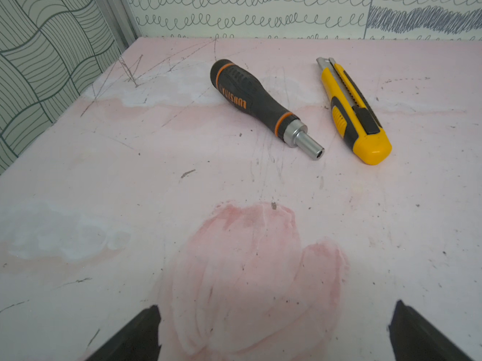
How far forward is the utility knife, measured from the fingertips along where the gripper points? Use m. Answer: 0.166
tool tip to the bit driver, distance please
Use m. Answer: 0.190
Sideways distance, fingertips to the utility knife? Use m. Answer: 0.069 right
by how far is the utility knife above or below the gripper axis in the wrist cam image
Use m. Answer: 0.042 up
